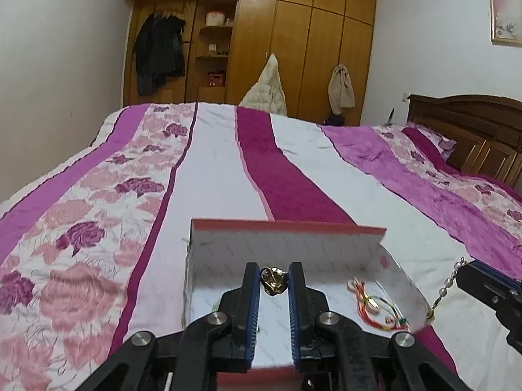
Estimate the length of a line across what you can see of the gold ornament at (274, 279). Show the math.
Actual size ~ 1.4 cm
Edge pixels: (274, 267), (274, 295)
Size in pixels = 295 - 267 = 28 px
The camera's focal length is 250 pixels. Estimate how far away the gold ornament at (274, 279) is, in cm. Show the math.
Distance from the camera = focal length * actual size / size in pixels = 250 * 1.4 / 28 = 12.5 cm
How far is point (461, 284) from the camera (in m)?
0.127
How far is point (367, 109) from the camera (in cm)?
253.3
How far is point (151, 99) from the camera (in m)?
2.578
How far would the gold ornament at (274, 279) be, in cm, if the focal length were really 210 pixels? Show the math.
Distance from the camera = focal length * actual size / size in pixels = 210 * 1.4 / 28 = 10.5 cm
